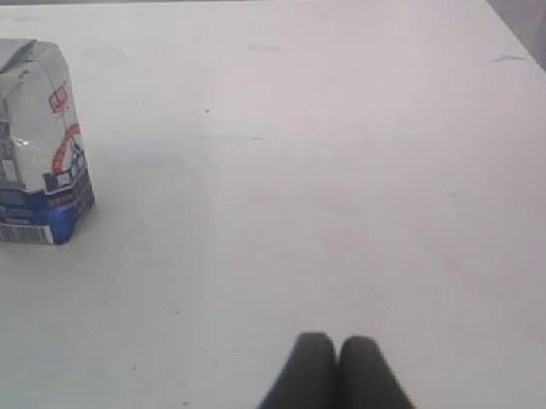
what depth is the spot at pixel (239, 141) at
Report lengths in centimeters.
49 centimeters
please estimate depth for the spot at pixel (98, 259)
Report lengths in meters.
0.40 meters
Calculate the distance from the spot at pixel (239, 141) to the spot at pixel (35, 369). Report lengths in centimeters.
21 centimeters
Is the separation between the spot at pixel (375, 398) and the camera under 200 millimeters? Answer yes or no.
Yes
